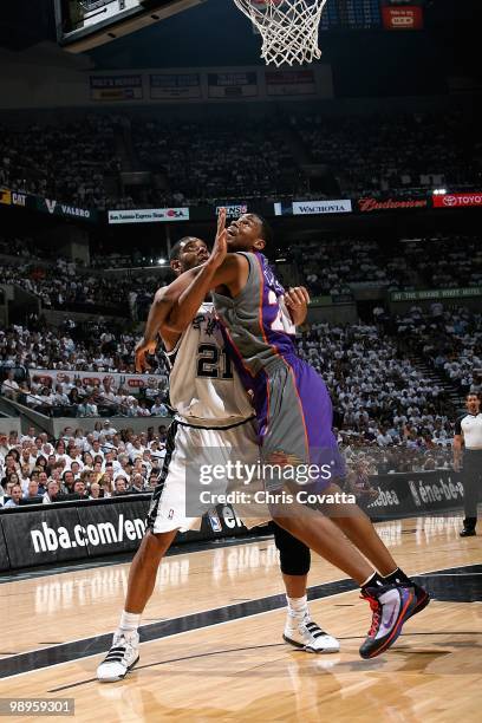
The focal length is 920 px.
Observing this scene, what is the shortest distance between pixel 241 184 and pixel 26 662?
31.2 metres

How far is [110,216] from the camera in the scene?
32.0 m

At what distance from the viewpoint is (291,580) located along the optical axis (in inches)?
185

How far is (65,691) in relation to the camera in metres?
3.89

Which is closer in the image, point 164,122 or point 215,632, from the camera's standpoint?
point 215,632

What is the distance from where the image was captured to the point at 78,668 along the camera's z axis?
4449mm

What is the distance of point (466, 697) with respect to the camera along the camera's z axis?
3.33 meters

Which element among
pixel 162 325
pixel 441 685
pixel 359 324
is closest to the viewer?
pixel 441 685

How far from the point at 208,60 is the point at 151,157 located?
5.30 metres

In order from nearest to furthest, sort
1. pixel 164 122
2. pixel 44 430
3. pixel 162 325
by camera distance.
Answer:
pixel 162 325 < pixel 44 430 < pixel 164 122

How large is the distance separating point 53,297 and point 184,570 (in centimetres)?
1906

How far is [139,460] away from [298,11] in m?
6.96

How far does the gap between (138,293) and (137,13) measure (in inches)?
887

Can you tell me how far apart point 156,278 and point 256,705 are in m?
29.1

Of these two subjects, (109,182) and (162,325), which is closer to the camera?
(162,325)

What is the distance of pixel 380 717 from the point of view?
3.14 meters

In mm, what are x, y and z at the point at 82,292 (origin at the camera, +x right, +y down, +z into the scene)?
(-5010, -2179, 28922)

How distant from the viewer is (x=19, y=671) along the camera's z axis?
4426mm

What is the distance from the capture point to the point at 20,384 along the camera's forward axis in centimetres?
1820

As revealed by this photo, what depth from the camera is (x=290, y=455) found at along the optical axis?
4.15 metres

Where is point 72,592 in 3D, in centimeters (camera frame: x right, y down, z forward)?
(-145, 198, 788)

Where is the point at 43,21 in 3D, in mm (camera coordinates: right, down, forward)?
(-6708, -11514, 31094)
